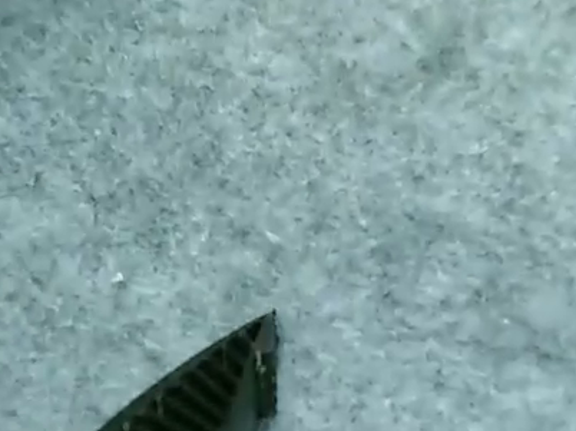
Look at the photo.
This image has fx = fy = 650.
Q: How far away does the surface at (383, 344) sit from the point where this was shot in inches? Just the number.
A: 4.5
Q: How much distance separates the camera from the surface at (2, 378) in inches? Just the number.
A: 5.0
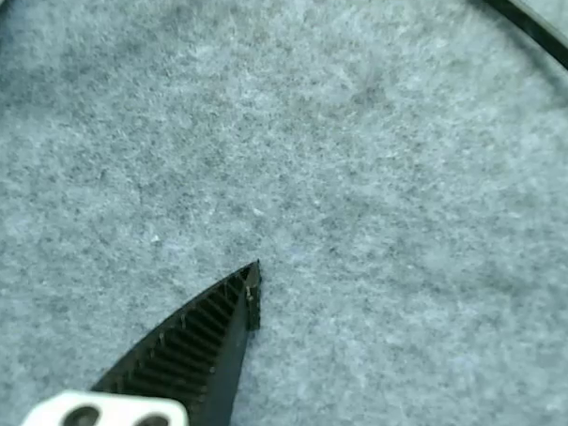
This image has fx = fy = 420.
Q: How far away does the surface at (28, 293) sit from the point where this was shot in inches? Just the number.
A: 5.0
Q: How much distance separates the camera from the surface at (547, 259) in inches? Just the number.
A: 4.3
